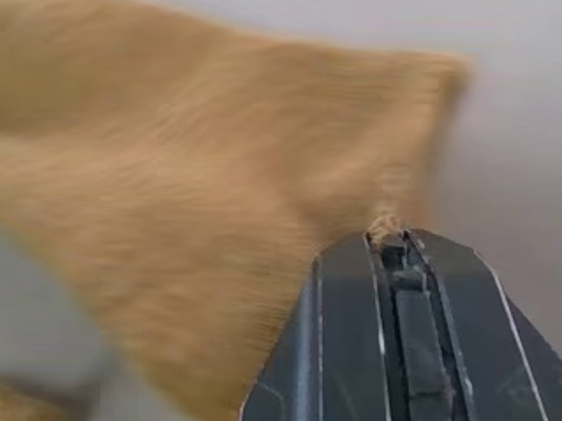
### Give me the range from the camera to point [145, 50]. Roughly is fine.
0.15 meters

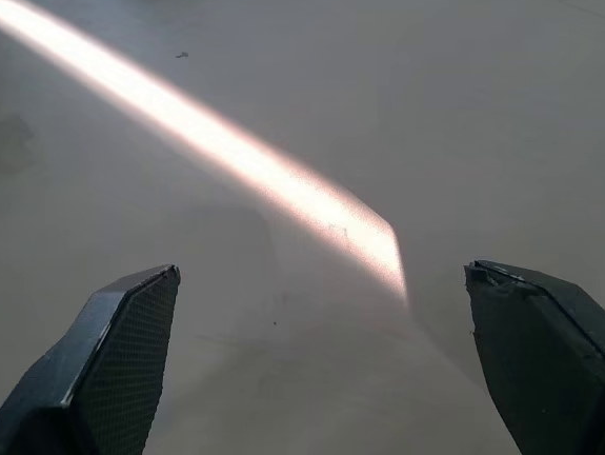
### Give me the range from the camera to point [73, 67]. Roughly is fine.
0.29 meters

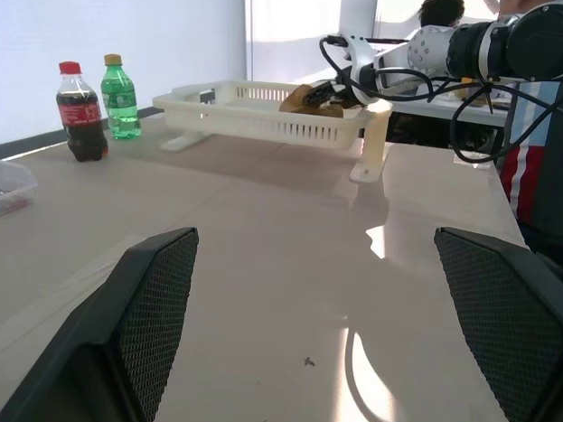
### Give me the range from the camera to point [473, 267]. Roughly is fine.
0.08 meters

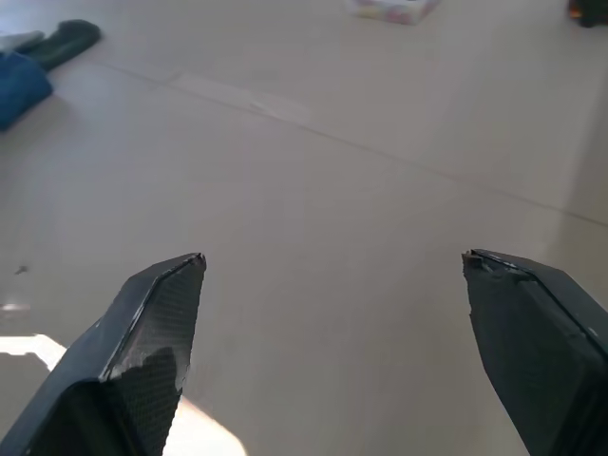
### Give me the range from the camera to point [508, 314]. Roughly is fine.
0.08 meters

